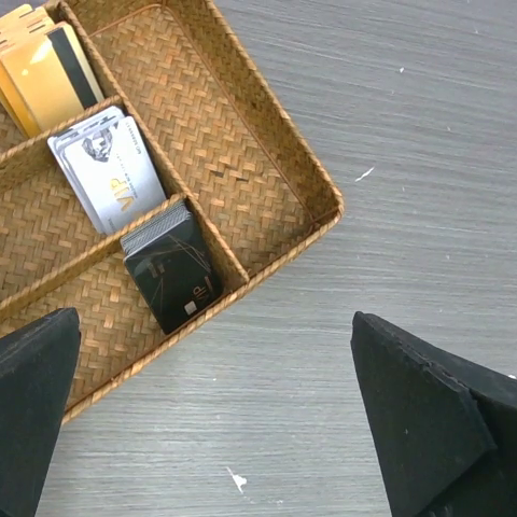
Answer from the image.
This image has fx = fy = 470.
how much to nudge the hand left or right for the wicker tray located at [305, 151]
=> The TCP must translate sideways to align with the wicker tray located at [305, 151], by 6.9 centimeters to the right.
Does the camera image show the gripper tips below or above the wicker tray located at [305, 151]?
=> In the camera image, the gripper tips are below the wicker tray located at [305, 151].
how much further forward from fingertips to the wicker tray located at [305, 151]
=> Along the tool axis, the wicker tray located at [305, 151] sits beyond the tool tip by 21.8 centimeters.
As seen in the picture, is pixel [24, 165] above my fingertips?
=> Yes.
